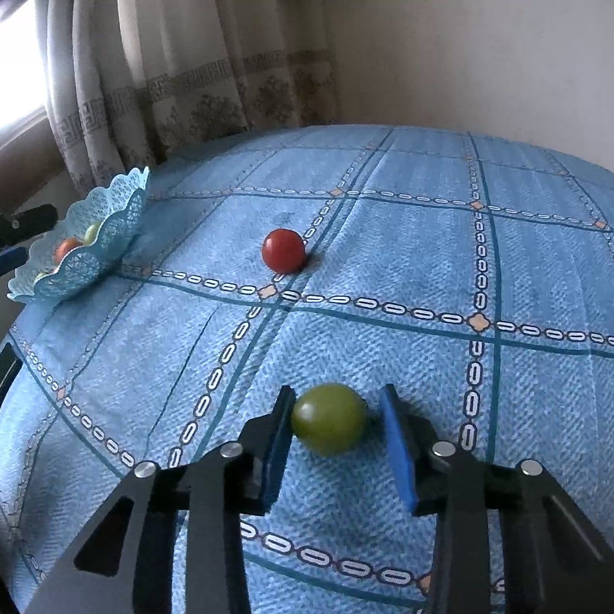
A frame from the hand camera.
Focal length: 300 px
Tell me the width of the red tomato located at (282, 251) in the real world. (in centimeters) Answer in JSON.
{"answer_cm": 3}
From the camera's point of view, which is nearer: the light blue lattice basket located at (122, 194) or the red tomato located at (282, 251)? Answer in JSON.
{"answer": "red tomato"}
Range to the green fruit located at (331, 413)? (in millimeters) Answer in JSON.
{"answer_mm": 103}
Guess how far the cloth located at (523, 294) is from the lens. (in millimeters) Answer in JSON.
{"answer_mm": 155}
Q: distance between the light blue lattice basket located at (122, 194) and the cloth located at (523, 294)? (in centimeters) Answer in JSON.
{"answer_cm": 44}
